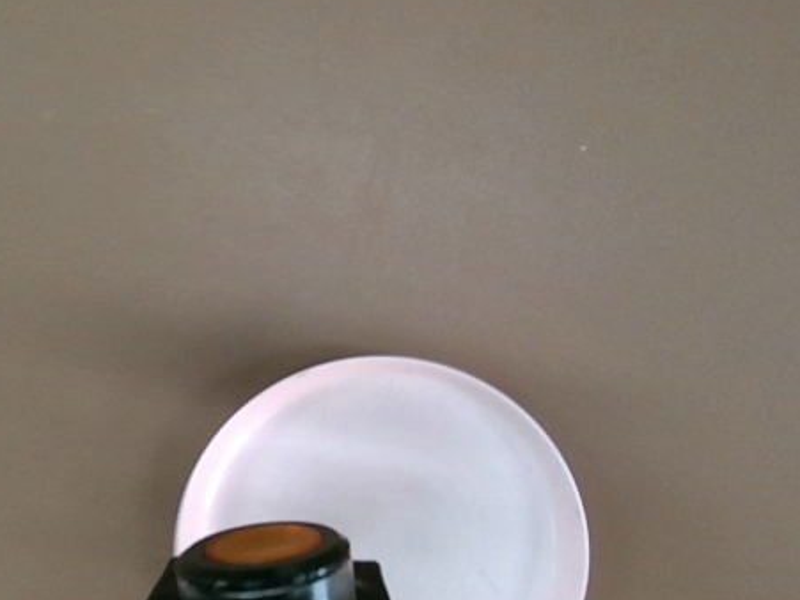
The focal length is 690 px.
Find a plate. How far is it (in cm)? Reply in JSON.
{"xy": [408, 455], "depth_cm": 31.0}
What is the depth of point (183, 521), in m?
0.31
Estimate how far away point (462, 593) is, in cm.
31.8
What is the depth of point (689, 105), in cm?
29.4
